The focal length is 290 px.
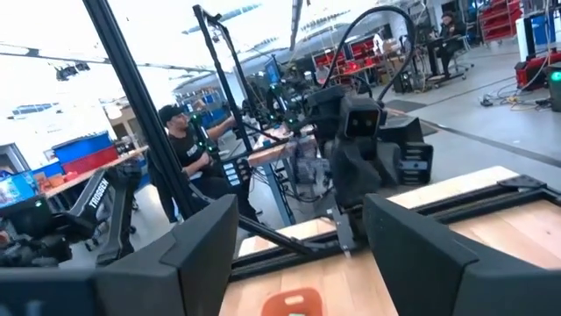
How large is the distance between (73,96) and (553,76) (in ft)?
19.515

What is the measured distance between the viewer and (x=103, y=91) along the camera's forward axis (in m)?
4.302

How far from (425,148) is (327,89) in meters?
0.171

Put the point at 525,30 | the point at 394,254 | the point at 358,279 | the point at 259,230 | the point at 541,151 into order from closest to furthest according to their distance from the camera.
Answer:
the point at 394,254
the point at 358,279
the point at 259,230
the point at 541,151
the point at 525,30

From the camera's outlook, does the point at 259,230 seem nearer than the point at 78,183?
Yes

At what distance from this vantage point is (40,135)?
12.730ft

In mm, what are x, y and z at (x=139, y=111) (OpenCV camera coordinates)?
(-287, -93, 581)

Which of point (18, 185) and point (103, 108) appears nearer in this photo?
point (18, 185)

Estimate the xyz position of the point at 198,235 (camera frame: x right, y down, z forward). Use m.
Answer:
(-0.020, 0.020, 0.070)

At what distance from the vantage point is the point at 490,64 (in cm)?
539.7

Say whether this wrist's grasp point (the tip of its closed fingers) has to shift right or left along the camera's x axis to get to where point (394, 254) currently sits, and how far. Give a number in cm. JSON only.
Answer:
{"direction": "right", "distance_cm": 2.4}

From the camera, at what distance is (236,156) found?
2.013 metres

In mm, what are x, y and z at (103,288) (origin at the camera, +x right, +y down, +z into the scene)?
(-23, 17, 36)

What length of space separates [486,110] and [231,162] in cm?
347.3

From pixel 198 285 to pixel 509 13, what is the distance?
23.792ft

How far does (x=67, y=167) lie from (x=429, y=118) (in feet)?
15.771

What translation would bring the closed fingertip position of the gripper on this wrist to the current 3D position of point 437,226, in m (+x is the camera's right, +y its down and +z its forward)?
(0.032, 0.000, -0.035)

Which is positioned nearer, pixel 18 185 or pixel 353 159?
pixel 353 159

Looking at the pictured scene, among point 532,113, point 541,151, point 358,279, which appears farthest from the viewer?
point 532,113

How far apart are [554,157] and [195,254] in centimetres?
300.6

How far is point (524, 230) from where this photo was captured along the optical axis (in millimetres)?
513

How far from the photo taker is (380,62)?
18.146ft

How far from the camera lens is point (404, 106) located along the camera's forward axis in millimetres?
5130

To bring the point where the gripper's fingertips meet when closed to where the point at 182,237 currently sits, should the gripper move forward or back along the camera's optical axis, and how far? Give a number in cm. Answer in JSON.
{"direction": "back", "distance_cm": 4.0}

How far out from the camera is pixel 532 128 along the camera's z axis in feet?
8.977

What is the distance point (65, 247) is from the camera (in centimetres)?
62.6

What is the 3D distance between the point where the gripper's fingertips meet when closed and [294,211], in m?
2.369
